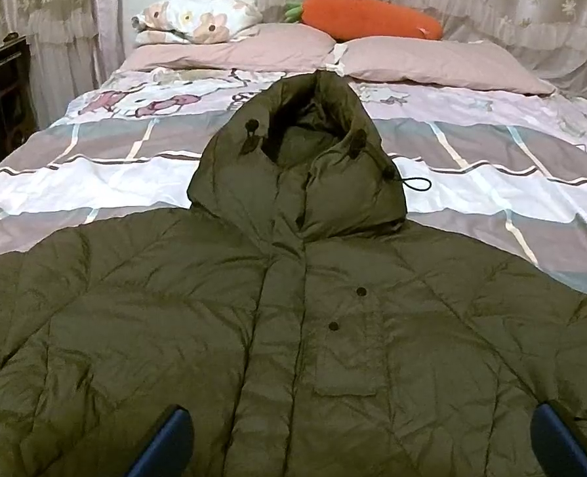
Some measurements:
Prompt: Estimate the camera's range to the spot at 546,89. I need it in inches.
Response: 43.4 in

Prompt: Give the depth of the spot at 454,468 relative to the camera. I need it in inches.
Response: 9.7 in

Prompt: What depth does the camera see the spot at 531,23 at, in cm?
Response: 122.1 cm

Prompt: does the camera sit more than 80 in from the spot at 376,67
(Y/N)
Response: N

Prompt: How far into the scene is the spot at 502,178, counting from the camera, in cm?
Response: 62.9 cm

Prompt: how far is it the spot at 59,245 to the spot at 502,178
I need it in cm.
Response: 68.1 cm

